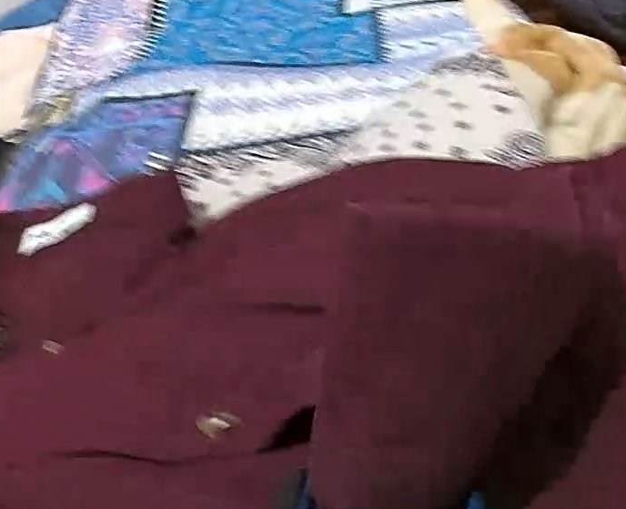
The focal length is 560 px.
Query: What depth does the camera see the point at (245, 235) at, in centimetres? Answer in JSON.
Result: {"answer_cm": 25.9}
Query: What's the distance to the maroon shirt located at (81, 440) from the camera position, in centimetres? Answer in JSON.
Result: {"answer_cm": 15.9}
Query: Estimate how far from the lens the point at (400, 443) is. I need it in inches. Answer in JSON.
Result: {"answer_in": 3.6}
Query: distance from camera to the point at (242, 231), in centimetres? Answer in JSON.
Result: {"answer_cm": 26.3}
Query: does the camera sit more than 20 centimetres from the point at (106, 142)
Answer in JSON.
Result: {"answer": true}
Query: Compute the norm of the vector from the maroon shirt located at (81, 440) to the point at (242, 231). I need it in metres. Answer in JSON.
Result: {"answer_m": 0.130}
